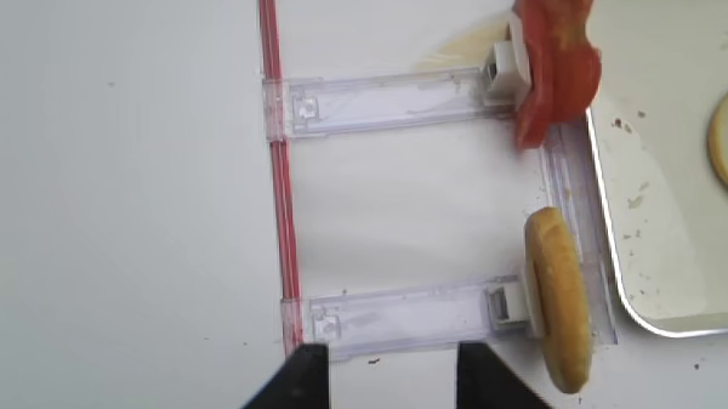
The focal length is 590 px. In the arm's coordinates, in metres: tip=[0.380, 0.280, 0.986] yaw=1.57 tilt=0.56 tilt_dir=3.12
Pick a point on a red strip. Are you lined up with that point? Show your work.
Red strip: at (295, 324)
Going straight down, the gripper lands at: (383, 368)
Offset right in the picture ≈ -0.052 m
Offset up in the picture ≈ 0.026 m
Picture right, in the arm's axes = (cos(yaw), sin(yaw)) = (cos(1.57), sin(1.57)) = (0.001, 1.000)
Picture up, in the arm's axes = (-sin(yaw), cos(yaw)) = (-1.000, 0.001)
Move = offset right × picture right + offset up × picture up = -0.052 × (0.001, 1.000) + 0.026 × (-1.000, 0.001) = (-0.026, -0.052) m
New position = tip + move = (0.380, 0.280) + (-0.026, -0.052) = (0.354, 0.228) m
Length of the move = √((-0.026)² + (-0.052)²) = 0.058 m
Lined up (within 0.02 m)? 0.058 ≥ 0.02, so no
